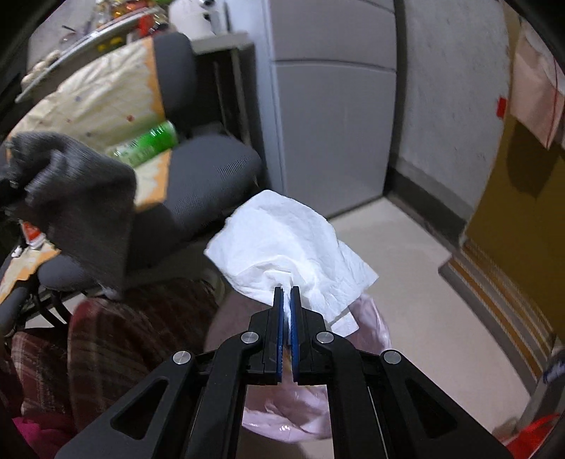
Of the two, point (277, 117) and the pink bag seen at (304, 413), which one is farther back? point (277, 117)
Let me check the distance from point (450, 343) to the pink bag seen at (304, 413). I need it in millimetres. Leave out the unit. 513
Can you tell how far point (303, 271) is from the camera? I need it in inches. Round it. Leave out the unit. 5
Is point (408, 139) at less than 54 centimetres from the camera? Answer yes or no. No
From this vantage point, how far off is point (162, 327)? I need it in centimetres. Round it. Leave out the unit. 27
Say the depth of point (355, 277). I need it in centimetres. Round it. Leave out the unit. 11
